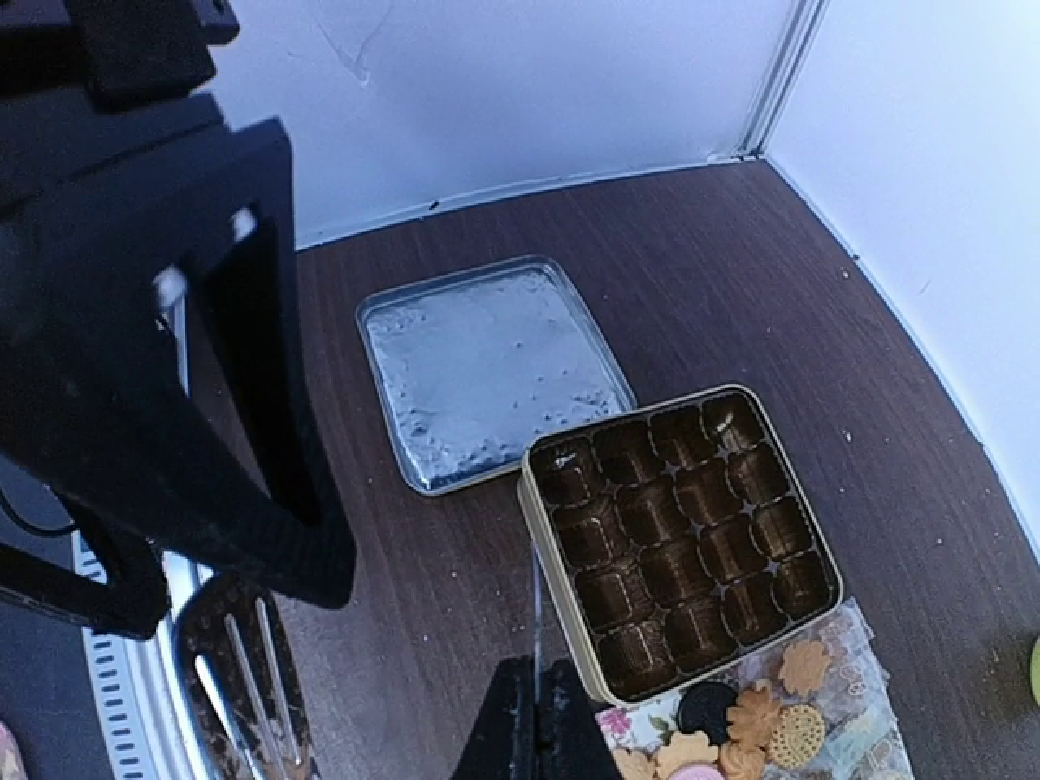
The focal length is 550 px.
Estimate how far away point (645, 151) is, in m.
0.636
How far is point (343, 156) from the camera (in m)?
0.491
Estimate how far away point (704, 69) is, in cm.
54.9
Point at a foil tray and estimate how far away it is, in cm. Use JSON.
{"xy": [489, 356], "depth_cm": 44.5}
